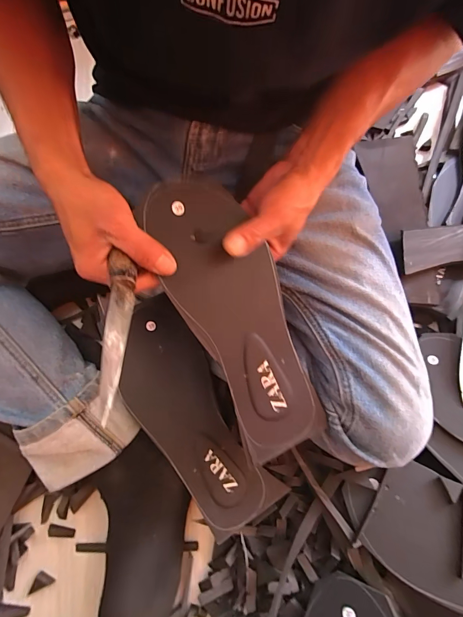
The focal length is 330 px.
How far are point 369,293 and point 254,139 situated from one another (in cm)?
19.4

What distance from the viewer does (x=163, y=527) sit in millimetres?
338

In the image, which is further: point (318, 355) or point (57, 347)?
point (57, 347)

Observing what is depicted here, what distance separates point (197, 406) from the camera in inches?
14.31

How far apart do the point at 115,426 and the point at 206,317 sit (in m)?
0.172

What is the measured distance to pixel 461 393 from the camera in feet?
1.204

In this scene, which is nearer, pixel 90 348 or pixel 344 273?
pixel 344 273

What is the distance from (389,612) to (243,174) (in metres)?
0.440

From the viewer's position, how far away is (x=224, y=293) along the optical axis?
30.4 cm

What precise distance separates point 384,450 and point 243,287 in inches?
7.41

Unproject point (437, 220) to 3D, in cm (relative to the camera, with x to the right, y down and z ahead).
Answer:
(28.8, -12.3, 46.2)

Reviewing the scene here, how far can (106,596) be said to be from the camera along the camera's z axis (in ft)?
1.046

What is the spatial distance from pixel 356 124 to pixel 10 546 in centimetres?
57.1

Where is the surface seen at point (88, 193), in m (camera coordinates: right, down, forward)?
(-0.112, -0.090, 0.259)

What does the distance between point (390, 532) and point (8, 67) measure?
1.752ft

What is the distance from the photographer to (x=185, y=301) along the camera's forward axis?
0.965ft

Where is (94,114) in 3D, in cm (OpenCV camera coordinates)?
(-15.4, -21.9, 37.4)

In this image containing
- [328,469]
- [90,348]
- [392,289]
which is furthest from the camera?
[90,348]

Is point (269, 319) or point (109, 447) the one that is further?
point (109, 447)

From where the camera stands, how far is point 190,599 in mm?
363

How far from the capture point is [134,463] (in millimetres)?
359

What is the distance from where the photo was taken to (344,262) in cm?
33.6

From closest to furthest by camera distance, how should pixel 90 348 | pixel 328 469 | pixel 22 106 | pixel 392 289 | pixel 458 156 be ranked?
pixel 22 106 → pixel 392 289 → pixel 328 469 → pixel 90 348 → pixel 458 156
